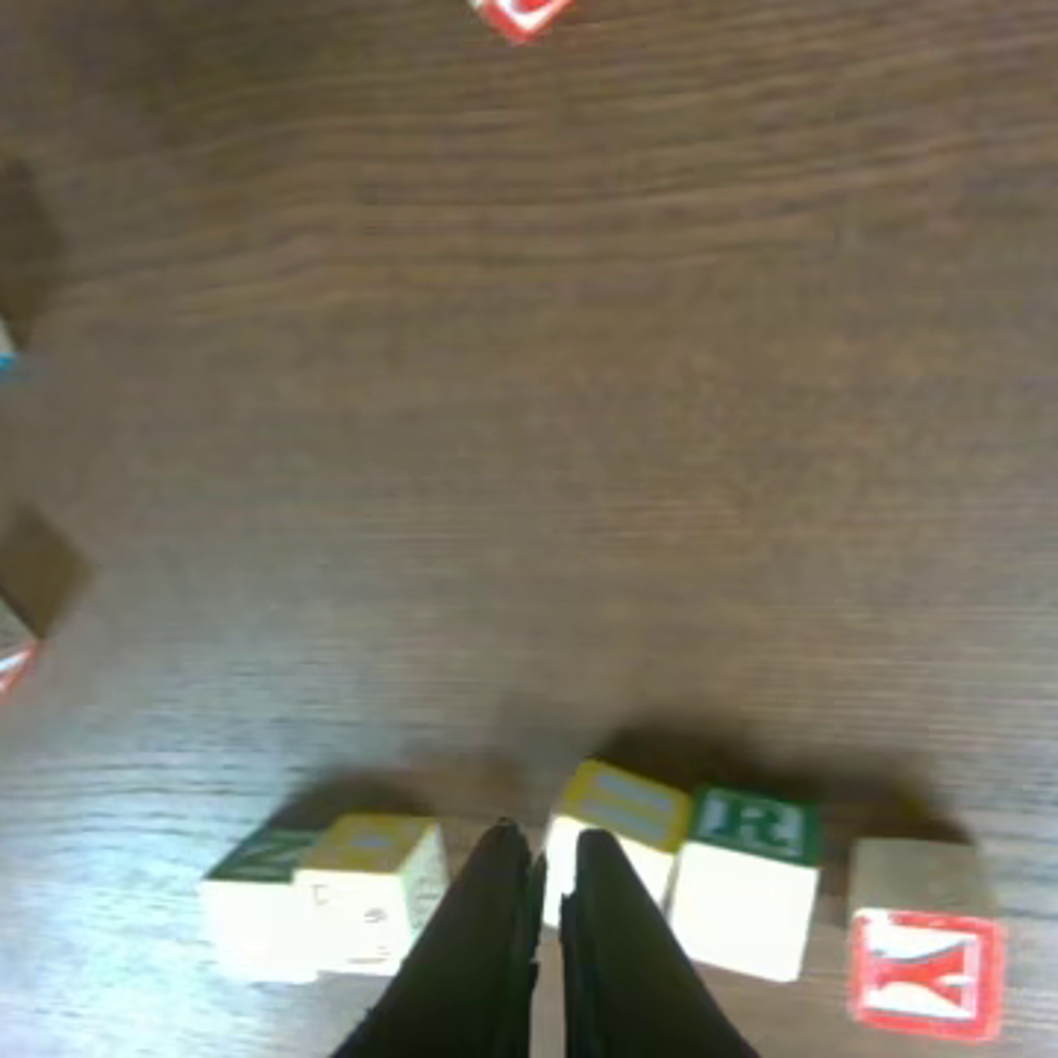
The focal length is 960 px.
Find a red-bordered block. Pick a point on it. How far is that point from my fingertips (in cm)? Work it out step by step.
Where the fingertips would meet: at (542, 876), depth ≈ 9.5 cm
Red-bordered block: at (927, 956), depth ≈ 20.5 cm
Ahead = object depth - fingertip depth = 20.5 - 9.5 = 11.0 cm
Right of the fingertips ≈ 8.3 cm
Down from the fingertips ≈ 5.8 cm
Straight-line distance = √(ahead² + right² + down²) = √(11.0² + 8.3² + 5.8²) = 15.0 cm
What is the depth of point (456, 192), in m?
0.230
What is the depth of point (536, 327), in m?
0.232
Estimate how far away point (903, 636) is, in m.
0.224
